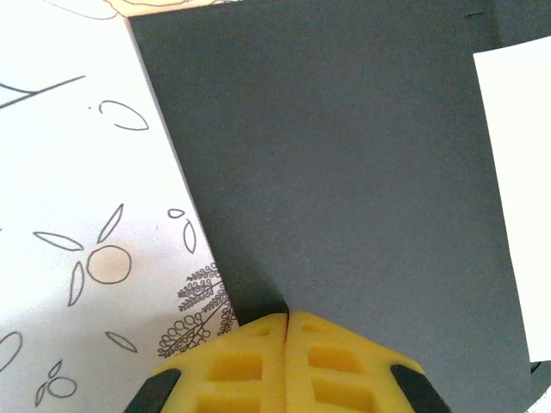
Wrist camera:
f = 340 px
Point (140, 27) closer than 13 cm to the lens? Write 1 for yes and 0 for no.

1

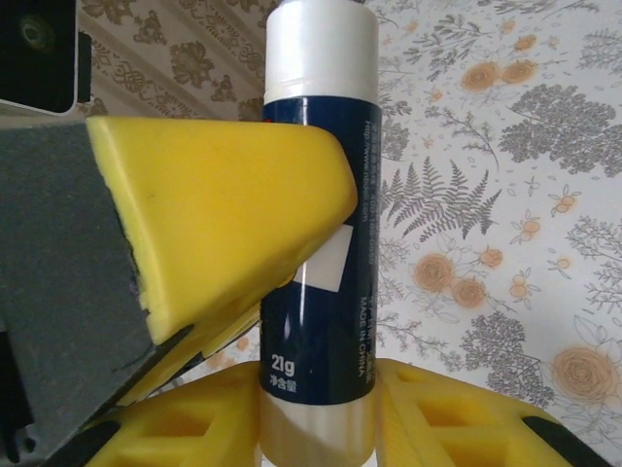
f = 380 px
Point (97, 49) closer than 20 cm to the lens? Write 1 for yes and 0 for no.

0

